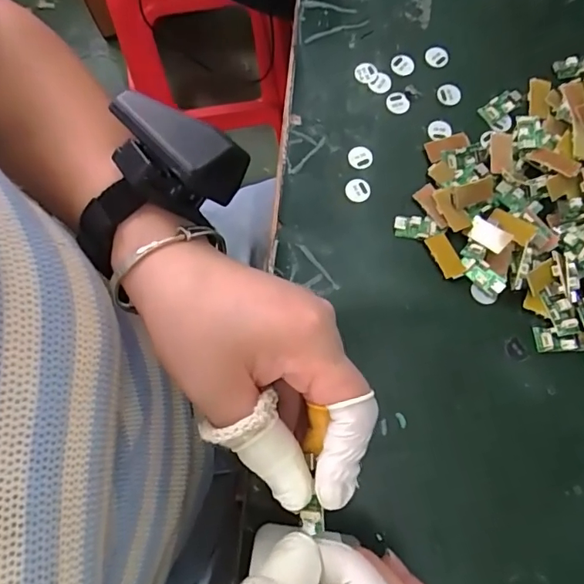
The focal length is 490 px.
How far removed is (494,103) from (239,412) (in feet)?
0.964

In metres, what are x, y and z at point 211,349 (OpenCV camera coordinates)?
(-0.033, 0.024, 0.206)

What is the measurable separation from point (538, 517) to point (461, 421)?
0.068 metres

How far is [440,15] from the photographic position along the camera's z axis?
378 mm

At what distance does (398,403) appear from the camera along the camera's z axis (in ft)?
0.997

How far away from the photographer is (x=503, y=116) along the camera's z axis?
0.357 meters

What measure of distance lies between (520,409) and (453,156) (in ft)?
0.567

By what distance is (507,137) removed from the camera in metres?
0.348

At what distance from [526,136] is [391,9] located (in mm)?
143

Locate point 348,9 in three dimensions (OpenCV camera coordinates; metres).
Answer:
(0.043, -0.217, 0.375)

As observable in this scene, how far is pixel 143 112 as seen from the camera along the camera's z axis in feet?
0.758

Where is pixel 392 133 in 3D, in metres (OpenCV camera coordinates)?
(0.072, -0.113, 0.351)

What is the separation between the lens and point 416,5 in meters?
0.378

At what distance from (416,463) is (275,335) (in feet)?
0.499

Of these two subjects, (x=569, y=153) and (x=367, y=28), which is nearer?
(x=569, y=153)

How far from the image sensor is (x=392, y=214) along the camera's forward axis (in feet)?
1.089

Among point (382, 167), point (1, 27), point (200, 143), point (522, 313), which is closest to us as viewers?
point (200, 143)

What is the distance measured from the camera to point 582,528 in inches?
11.40

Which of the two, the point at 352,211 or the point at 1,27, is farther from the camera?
the point at 352,211

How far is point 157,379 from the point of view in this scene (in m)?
0.297

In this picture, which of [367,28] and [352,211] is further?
[367,28]

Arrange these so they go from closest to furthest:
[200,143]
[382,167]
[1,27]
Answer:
1. [200,143]
2. [1,27]
3. [382,167]

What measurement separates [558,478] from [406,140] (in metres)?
0.240
